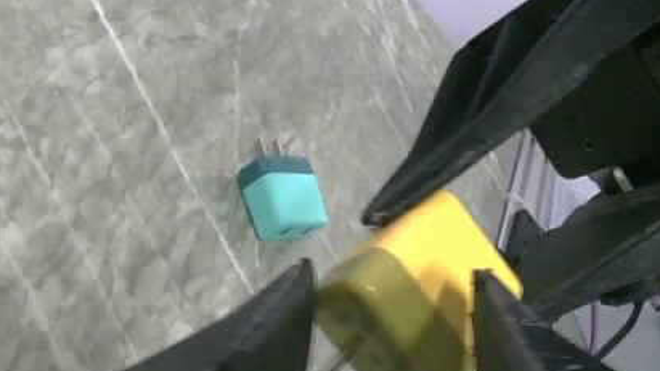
Question: Should I advise someone starting from the teal plug @ (280, 187) to search to the right in the image for the yellow plug @ (397, 302)?
Answer: Yes

Question: Suppose the teal plug @ (280, 187) is slid to the left in the camera's view while the gripper stays still. Relative to the gripper, is the teal plug @ (280, 187) moving toward it or away from it?
Answer: Away from it

Question: In top-left-origin pixel coordinates, is the y of the teal plug @ (280, 187) minus the y of the yellow plug @ (397, 302) negative or positive?
Answer: Negative

